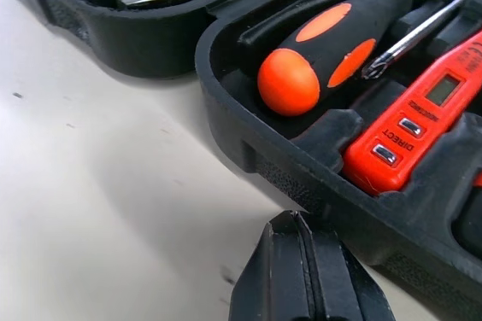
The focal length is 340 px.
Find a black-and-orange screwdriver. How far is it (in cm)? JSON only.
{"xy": [323, 53], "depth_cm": 10.6}
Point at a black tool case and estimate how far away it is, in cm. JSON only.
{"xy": [399, 232], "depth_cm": 6.9}
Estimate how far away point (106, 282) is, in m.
0.092
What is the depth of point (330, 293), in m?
0.063
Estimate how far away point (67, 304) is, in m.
0.088
